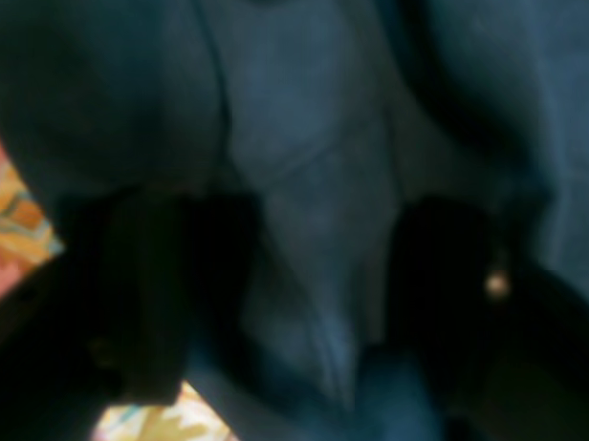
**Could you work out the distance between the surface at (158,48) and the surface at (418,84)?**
It comes to 2.0 inches.

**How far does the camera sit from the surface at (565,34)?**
The camera is 4.2 inches from the surface at (565,34).

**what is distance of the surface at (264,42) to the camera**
Looks like 4.0 inches.

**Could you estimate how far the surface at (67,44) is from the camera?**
The surface at (67,44) sits about 3.9 inches away.

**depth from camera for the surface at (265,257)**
The depth is 4.1 inches.

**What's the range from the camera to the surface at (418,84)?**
I'd estimate 4.2 inches.

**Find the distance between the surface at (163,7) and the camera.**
The surface at (163,7) sits about 3.9 inches away.

